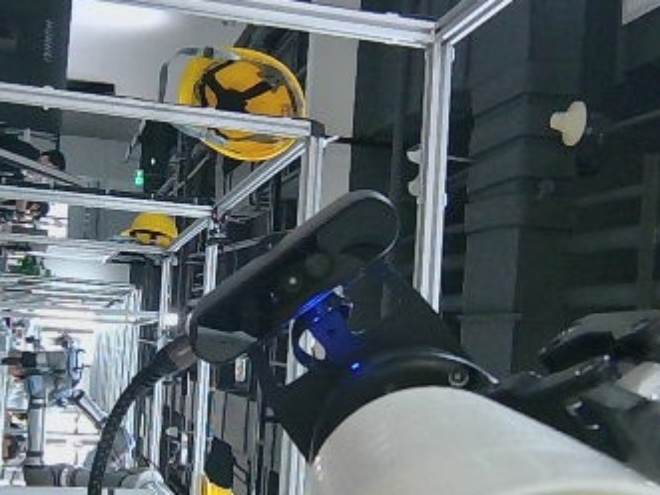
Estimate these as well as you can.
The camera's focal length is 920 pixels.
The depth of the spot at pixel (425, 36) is 1407 mm.
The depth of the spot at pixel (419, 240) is 1395 mm.
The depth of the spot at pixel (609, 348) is 252 mm.
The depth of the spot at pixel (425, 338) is 326 mm.
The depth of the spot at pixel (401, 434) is 178 mm.
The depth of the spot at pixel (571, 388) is 231 mm.
